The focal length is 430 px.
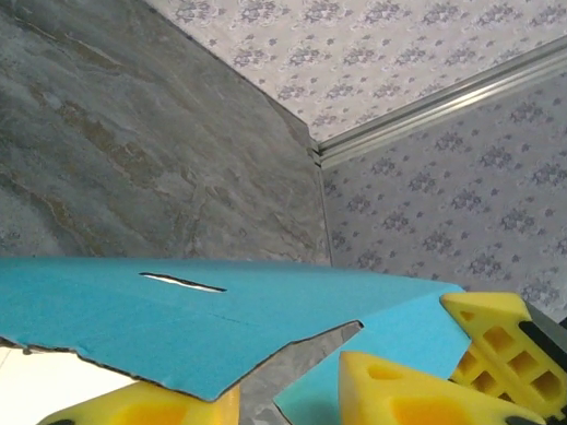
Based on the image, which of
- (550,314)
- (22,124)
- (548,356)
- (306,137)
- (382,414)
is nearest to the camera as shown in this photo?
(382,414)

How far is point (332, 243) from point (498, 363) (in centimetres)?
68.5

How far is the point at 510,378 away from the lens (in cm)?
18.2

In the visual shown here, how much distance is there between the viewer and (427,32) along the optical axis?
25.63 inches

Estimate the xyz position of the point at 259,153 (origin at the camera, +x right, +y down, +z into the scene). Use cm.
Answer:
(-3.7, -9.0, 65.5)

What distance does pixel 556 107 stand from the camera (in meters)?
0.692

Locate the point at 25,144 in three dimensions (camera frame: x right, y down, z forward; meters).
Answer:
(-0.213, -0.056, 0.350)

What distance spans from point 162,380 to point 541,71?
82.3 centimetres

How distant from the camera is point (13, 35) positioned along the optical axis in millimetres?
370

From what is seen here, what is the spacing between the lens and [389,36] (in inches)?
25.62

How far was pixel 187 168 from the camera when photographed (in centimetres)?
50.8

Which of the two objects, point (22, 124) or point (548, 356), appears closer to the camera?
point (548, 356)

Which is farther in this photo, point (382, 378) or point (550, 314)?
point (550, 314)

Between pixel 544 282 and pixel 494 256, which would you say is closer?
pixel 544 282

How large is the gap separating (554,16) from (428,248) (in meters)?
0.408

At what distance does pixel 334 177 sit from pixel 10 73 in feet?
2.132

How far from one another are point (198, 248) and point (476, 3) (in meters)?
0.520

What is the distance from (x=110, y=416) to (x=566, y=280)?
28.02 inches

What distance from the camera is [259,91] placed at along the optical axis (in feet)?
2.351

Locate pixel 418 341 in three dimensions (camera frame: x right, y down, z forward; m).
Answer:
(0.048, 0.046, 0.152)

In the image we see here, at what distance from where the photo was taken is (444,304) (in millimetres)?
203

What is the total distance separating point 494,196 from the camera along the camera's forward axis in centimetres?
71.3

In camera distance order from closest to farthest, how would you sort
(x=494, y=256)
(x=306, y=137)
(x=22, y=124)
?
(x=22, y=124)
(x=494, y=256)
(x=306, y=137)
